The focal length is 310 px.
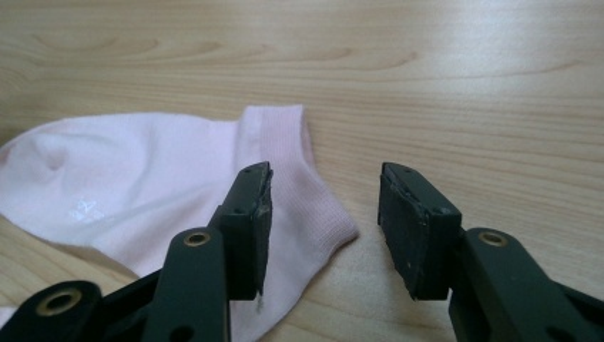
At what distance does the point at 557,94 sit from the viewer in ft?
0.400

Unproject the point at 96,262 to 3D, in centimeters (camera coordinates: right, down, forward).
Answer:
(-8.7, 3.9, 13.1)

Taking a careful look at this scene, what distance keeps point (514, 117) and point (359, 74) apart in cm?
6.9

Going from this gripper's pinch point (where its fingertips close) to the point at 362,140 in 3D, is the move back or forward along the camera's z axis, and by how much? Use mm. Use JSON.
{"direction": "forward", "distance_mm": 20}

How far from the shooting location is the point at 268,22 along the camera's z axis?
0.191 m

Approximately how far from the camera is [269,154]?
0.119m

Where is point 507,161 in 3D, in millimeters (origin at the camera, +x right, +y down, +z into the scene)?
(76, -4, 113)

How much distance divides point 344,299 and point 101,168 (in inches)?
5.06

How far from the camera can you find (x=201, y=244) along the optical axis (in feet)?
0.219

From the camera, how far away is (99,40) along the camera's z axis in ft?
0.748

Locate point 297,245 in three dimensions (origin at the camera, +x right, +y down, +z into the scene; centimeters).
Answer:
(-0.1, 2.7, 11.5)

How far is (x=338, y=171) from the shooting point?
0.127 m

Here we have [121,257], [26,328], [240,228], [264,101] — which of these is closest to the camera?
[26,328]

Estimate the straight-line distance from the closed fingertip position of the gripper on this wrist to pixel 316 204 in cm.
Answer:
0.9

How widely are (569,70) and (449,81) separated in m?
0.045

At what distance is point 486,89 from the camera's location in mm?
131

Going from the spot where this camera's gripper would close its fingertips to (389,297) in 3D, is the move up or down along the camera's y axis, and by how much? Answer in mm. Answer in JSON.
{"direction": "down", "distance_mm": 32}

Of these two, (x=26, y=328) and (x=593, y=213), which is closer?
(x=26, y=328)

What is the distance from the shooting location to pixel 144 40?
0.700ft

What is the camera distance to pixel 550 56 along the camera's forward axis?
13.2cm

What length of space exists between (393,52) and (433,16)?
32 mm

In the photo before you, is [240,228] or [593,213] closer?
[240,228]

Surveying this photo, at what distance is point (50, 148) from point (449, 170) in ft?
0.626

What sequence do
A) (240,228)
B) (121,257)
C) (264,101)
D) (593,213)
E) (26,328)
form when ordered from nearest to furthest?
1. (26,328)
2. (240,228)
3. (593,213)
4. (121,257)
5. (264,101)

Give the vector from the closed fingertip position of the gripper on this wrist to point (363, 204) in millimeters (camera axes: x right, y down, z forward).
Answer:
(15, 4, 5)

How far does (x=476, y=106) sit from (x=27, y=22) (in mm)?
363

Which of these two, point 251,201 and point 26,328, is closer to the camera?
point 26,328
